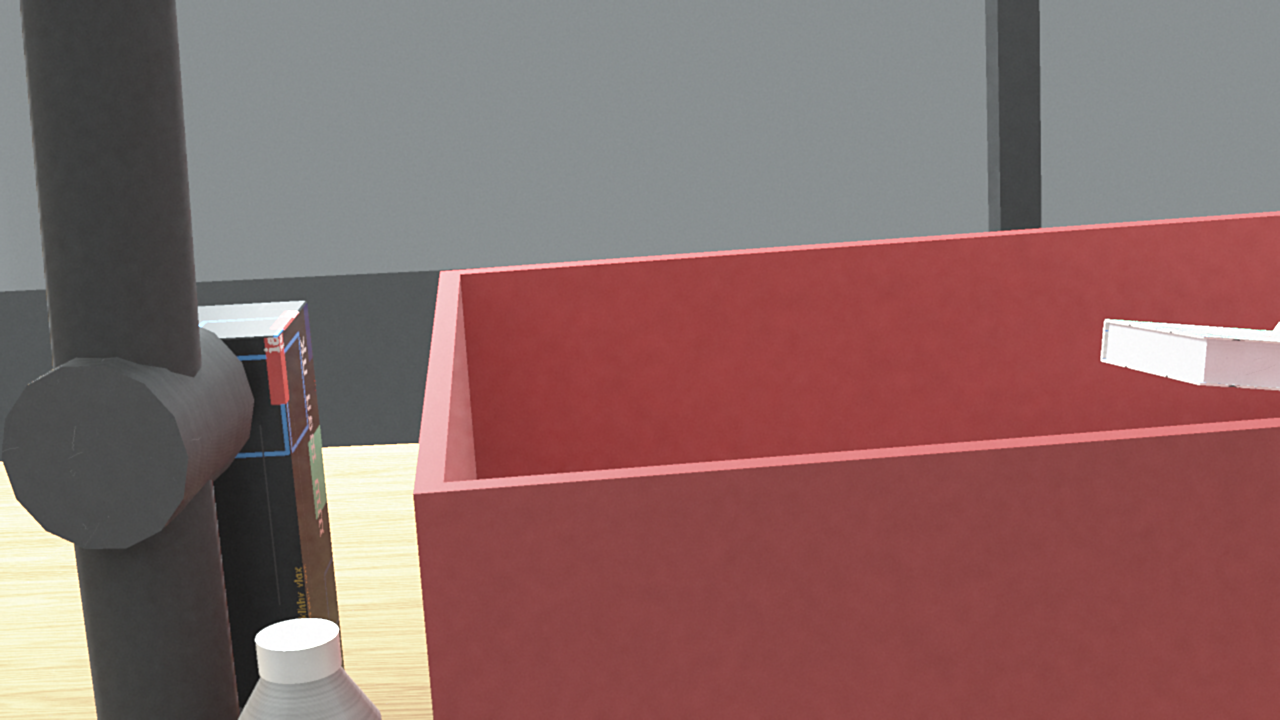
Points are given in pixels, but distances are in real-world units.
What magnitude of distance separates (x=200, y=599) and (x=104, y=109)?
200 millimetres

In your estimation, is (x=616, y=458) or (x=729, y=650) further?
(x=616, y=458)

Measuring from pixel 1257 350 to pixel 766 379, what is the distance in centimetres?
31.6

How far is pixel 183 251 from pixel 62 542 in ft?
1.65

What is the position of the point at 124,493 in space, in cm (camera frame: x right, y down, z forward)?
(-19.7, 5.1, 76.6)

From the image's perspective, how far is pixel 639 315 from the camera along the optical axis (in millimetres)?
1104

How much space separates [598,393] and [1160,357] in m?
0.32

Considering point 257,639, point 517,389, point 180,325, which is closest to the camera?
point 257,639

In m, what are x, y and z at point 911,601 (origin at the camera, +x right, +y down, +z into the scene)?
(0.100, 0.089, 0.738)

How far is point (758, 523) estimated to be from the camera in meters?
0.73

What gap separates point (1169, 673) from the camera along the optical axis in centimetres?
75.2

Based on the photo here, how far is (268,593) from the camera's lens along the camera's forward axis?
884 millimetres

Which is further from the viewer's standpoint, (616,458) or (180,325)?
(616,458)

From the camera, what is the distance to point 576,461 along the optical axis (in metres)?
1.12

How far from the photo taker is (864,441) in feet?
3.71

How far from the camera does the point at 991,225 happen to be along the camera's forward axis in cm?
306.3

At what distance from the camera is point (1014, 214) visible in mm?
2947

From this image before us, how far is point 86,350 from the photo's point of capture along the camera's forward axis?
2.514ft

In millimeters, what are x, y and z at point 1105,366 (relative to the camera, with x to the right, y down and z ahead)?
(263, 4, 1131)

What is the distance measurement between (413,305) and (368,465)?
148.80 inches

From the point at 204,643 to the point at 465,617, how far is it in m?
0.14

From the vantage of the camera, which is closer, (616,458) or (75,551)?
(75,551)

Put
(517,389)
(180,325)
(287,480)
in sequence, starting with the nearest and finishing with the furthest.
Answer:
(180,325), (287,480), (517,389)
